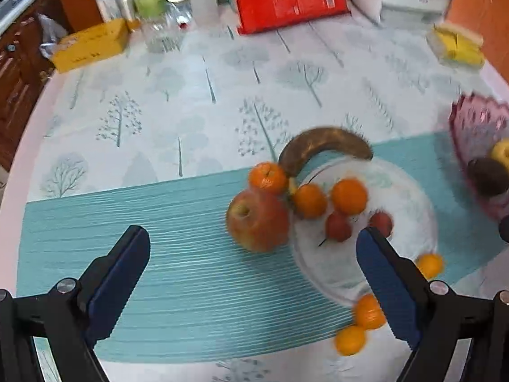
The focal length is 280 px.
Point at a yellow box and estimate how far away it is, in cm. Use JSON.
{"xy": [100, 41], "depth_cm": 50.3}
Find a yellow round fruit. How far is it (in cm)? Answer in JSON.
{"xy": [431, 265], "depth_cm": 24.6}
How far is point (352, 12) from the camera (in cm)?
61.7
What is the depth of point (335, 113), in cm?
41.0
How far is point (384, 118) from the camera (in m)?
0.404
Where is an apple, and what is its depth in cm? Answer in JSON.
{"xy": [257, 217], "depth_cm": 26.4}
